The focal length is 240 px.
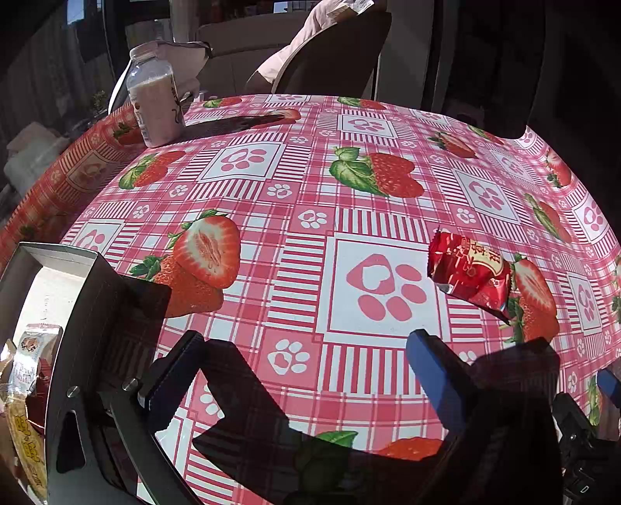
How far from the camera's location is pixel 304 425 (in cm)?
8.8

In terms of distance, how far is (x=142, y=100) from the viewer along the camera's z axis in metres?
0.198

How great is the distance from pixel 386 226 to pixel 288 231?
6.7 cm

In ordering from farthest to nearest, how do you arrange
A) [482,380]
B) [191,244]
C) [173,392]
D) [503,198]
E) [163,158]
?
[163,158], [503,198], [191,244], [482,380], [173,392]

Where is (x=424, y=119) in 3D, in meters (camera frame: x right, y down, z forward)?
(0.194, -0.237, 0.304)

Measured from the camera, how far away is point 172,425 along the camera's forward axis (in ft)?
0.276

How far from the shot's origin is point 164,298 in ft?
0.405

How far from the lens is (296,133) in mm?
243

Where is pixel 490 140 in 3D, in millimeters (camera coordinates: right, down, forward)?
(340, -228, 294)

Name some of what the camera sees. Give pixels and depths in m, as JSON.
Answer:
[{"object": "red snack packet", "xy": [469, 274], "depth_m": 0.111}]

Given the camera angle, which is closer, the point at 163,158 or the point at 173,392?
the point at 173,392

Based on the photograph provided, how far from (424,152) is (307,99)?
8.89 inches

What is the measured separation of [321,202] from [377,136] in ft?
0.491

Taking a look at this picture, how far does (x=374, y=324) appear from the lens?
0.383 ft

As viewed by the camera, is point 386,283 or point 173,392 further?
point 386,283

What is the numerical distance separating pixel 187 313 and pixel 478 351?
0.166m

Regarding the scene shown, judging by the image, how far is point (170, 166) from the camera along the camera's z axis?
216 millimetres

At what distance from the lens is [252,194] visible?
0.176 meters
